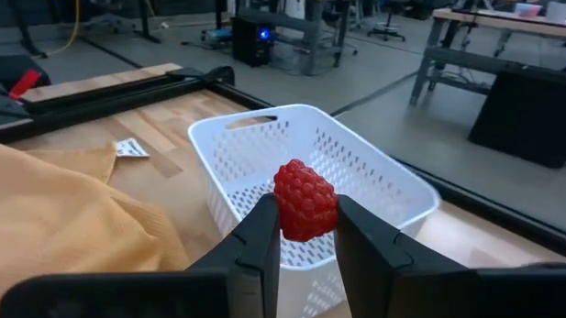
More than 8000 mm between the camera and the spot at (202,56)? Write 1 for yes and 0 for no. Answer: 0
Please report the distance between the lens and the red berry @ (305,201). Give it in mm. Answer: The red berry @ (305,201) sits about 100 mm away.
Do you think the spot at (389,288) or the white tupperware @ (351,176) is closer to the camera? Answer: The spot at (389,288) is in front.
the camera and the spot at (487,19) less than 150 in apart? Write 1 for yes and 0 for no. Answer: 1
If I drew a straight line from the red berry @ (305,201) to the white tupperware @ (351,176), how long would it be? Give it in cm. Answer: Straight line: 20.8 cm.
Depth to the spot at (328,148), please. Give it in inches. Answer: Somewhere near 12.7 in.
